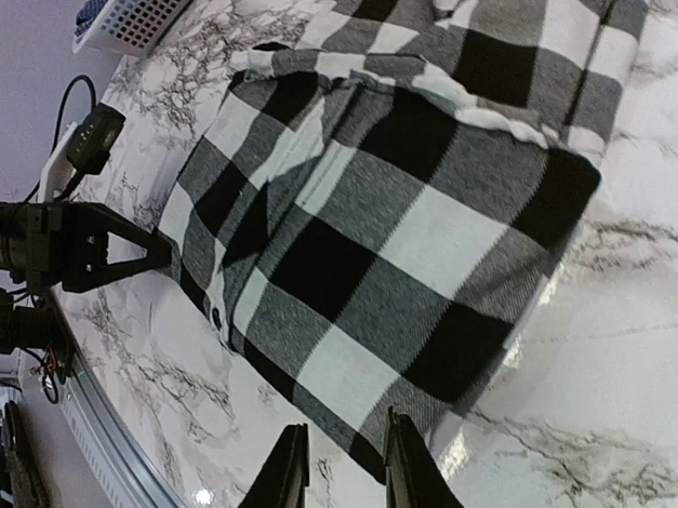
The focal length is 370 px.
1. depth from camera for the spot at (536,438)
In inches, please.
5.6 inches
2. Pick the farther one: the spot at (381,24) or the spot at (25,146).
the spot at (25,146)
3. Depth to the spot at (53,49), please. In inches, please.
17.8 inches
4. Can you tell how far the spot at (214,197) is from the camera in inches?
9.0 inches
